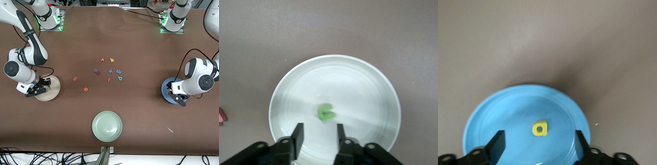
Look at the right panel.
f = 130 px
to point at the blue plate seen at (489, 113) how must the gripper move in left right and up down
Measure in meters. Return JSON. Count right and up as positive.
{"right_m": -0.083, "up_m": 0.011}
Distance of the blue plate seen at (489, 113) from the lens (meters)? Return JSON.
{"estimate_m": 0.210}
